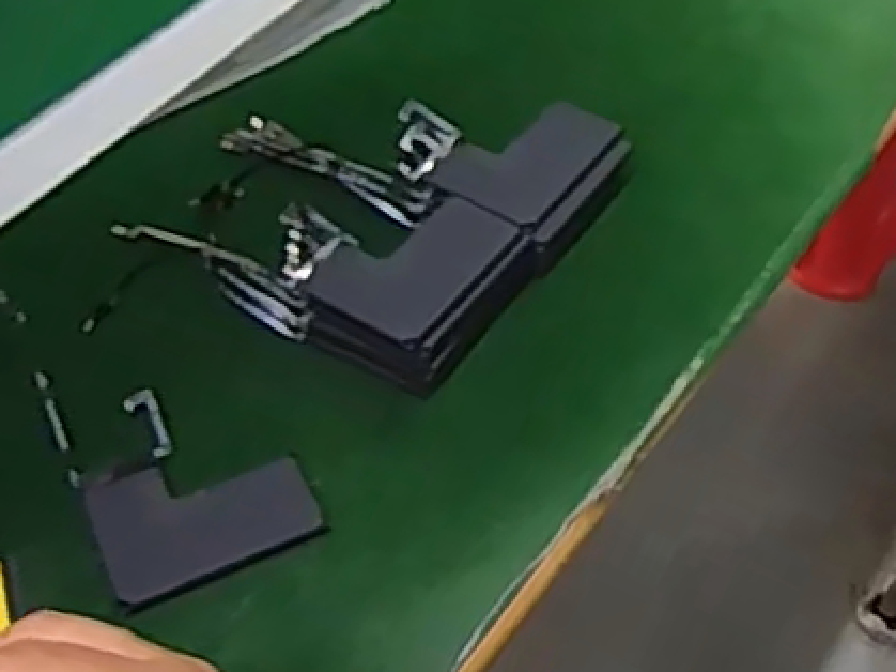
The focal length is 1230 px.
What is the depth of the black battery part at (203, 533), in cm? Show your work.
Edges: (98, 550), (303, 474)
Real span ≈ 8.2 cm
Apparent span = √((303 - 98)² + (550 - 474)²) = 219 px
Distance = focal length · real span / apparent span = 1230 · 8.2 / 219 = 46.1 cm
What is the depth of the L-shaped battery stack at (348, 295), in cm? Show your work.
Edges: (115, 237), (490, 213)
Real span ≈ 16.1 cm
Apparent span = √((490 - 115)² + (237 - 213)²) = 376 px
Distance = focal length · real span / apparent span = 1230 · 16.1 / 376 = 52.7 cm
